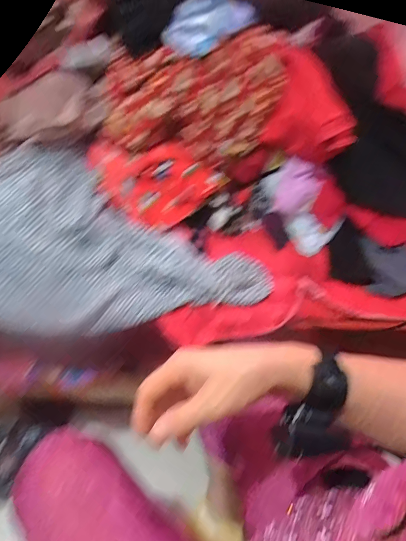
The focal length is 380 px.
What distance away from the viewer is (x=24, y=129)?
583mm

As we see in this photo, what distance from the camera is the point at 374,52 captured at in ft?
1.798

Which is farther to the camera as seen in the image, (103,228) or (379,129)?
(379,129)

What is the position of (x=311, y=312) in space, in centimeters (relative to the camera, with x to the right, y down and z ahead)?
(15.9, 6.2, 55.9)

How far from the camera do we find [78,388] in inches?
29.83

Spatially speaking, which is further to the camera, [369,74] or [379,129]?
[379,129]

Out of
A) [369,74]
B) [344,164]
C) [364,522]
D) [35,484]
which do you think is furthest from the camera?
[344,164]

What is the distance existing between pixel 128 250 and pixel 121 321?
105 mm

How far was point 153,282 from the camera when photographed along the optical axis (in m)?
0.549

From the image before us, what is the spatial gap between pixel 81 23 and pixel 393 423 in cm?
70.2

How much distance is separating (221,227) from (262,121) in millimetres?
176

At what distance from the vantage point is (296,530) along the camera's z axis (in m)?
0.337

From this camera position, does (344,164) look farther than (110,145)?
Yes

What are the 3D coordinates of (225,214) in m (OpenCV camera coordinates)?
(0.036, -0.091, 0.619)

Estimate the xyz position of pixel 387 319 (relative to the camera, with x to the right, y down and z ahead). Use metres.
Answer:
(0.269, 0.071, 0.557)

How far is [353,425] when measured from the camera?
1.126 ft

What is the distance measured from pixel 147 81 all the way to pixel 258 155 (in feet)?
0.682

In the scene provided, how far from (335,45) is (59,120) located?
50.0cm

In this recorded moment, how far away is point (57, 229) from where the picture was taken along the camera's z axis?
0.541m

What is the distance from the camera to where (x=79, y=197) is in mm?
571

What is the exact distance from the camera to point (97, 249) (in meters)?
0.553

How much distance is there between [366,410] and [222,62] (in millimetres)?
504

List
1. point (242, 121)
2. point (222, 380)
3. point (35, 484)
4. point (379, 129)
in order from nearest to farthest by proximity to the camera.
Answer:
point (222, 380) → point (35, 484) → point (242, 121) → point (379, 129)
